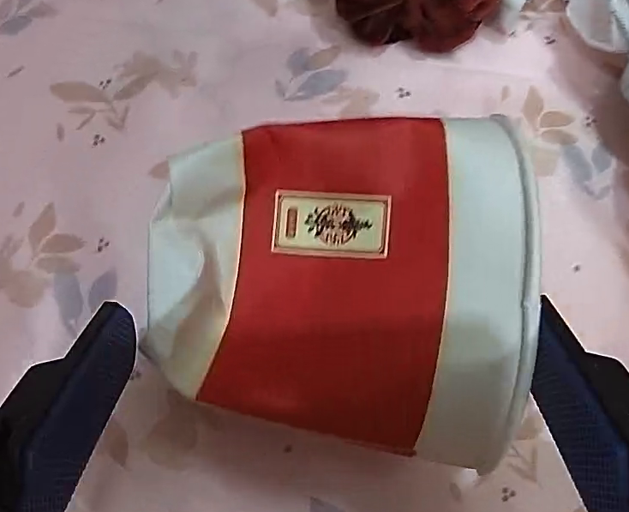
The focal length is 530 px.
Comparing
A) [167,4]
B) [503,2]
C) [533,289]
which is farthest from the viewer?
[167,4]

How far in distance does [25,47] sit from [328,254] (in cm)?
15.1

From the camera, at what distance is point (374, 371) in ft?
0.34

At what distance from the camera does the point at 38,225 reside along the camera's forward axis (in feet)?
0.50

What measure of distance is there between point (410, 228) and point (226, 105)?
88 mm

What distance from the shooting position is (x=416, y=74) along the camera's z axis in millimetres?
170

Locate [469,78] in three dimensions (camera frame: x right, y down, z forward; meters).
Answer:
(0.053, -0.060, 0.170)

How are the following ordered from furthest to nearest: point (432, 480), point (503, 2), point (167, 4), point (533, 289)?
point (167, 4) > point (503, 2) > point (432, 480) > point (533, 289)

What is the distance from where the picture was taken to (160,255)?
0.11m

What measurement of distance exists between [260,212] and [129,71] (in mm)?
93

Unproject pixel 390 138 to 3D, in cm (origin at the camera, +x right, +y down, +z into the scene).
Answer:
(1.6, -2.5, 11.2)

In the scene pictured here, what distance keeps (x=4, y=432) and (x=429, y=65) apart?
0.539 ft

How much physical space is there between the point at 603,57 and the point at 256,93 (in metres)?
0.13

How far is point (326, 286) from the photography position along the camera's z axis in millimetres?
105

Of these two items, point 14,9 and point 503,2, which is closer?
point 503,2

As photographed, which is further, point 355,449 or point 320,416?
point 355,449

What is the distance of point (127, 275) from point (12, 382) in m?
0.05

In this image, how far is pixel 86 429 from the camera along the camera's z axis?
8.7 cm

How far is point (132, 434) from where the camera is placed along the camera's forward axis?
13.6 centimetres

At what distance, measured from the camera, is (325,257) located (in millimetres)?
107

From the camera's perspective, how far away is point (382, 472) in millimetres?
135

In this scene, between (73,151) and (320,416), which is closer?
(320,416)

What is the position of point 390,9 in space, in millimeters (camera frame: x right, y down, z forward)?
(24, -79, 156)
